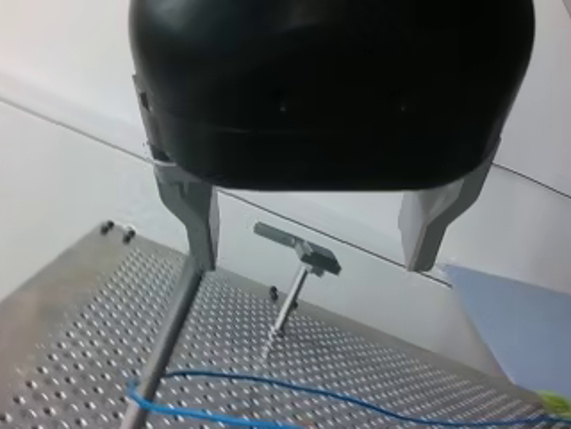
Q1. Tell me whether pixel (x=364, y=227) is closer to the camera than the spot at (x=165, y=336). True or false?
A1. False

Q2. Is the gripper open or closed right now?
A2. The gripper is open, with its two fingers spread wide apart.

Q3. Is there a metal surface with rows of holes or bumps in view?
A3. Yes, there is.

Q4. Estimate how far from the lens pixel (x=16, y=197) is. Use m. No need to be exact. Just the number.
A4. 1.2

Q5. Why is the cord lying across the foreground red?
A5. The cord across the foreground is actually blue, not red.

